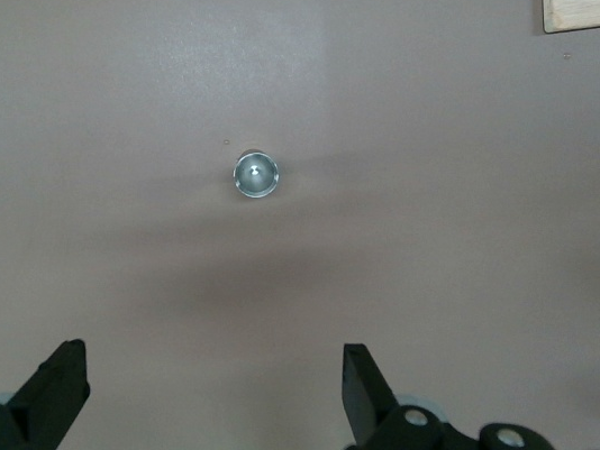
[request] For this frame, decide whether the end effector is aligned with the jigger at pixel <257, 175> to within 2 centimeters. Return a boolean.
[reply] false
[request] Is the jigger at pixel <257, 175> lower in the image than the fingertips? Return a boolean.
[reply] false
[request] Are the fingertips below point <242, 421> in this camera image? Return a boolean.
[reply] false
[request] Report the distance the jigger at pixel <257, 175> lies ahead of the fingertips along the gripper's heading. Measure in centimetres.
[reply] about 30.8 centimeters
